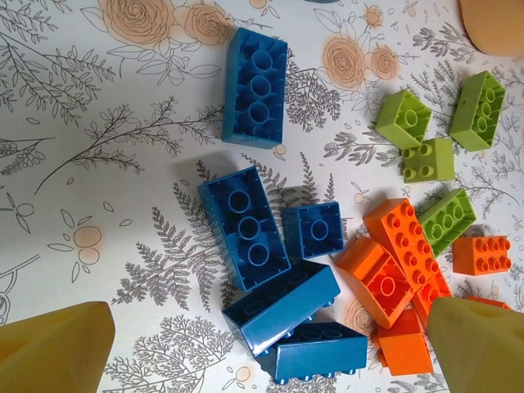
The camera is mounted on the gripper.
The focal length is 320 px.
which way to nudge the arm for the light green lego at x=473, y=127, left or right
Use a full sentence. The lateral correction needed for the light green lego at x=473, y=127 is to the right.
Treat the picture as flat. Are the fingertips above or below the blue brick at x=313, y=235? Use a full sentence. The fingertips appear below the blue brick at x=313, y=235 in the picture.
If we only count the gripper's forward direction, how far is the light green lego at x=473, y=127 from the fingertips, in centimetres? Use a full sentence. In the pointing direction, the distance still to close between the jaws and the light green lego at x=473, y=127 is 20.8 centimetres.
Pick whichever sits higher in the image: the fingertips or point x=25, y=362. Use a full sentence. In the image, the fingertips appear higher than point x=25, y=362.
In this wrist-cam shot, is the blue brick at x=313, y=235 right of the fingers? yep
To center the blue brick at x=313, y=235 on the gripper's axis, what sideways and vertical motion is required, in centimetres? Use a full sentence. In the end effector's frame, pointing the fingers straight at the blue brick at x=313, y=235 calls for a shift of 2.9 centimetres to the right and 3.9 centimetres down.
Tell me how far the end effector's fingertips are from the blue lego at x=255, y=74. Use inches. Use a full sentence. Measured from the fingertips, the blue lego at x=255, y=74 is 5.6 inches away.
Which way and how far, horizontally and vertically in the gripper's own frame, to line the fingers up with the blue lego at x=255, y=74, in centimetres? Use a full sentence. In the tool frame, pointing the fingers straight at the blue lego at x=255, y=74 calls for a shift of 0.8 centimetres to the left and 5.5 centimetres up.
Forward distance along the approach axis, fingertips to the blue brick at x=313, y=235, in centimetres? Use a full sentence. The along-axis distance from the fingertips to the blue brick at x=313, y=235 works out to 10.3 centimetres.
